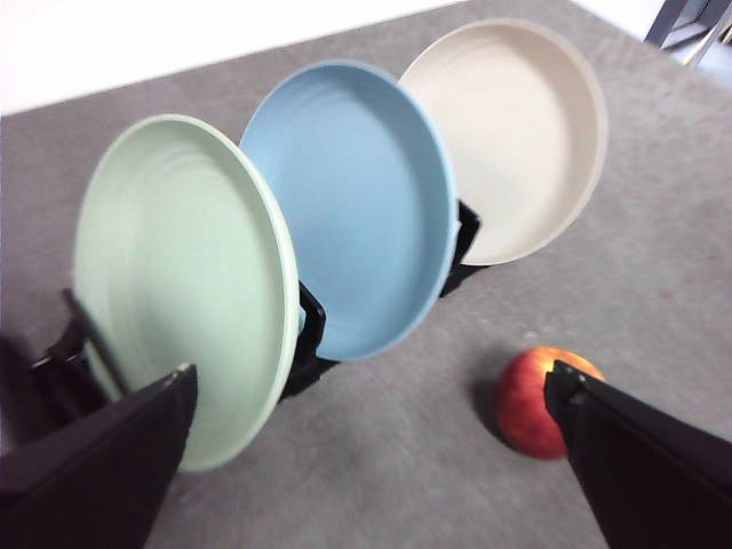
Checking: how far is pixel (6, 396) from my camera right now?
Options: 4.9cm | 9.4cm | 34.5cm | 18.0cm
34.5cm
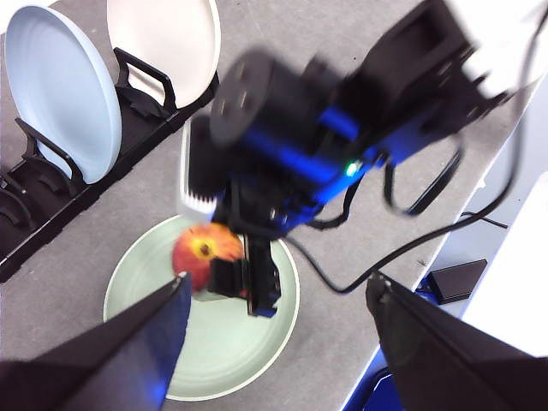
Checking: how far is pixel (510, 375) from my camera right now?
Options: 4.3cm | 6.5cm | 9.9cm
6.5cm
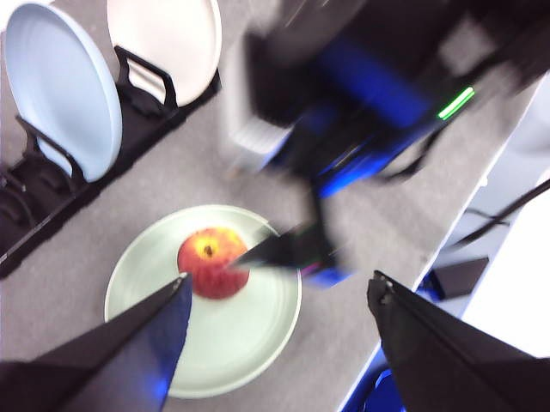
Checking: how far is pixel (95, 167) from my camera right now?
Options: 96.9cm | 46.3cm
46.3cm
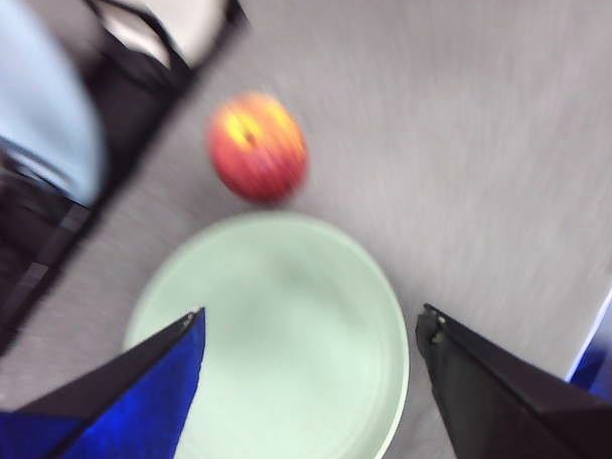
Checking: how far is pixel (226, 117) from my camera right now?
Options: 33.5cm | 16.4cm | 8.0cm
33.5cm
